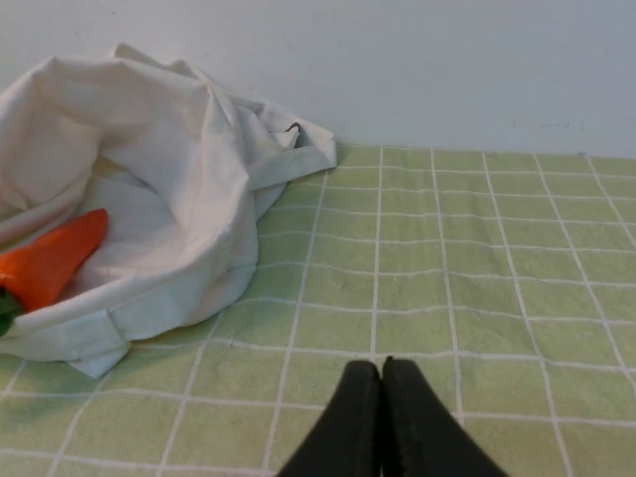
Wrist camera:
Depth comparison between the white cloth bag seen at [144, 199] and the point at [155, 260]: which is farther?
The white cloth bag seen at [144, 199] is further.
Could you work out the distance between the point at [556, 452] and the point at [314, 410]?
They're about 4.7 in apart.
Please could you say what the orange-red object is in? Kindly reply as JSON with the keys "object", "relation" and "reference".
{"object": "orange-red object", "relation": "in", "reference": "white cloth bag"}
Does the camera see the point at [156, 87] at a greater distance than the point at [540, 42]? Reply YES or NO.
NO
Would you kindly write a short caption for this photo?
A white cloth bag lies open on a green checked surface, with an orange-red object inside.
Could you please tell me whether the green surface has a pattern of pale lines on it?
Yes, it does.
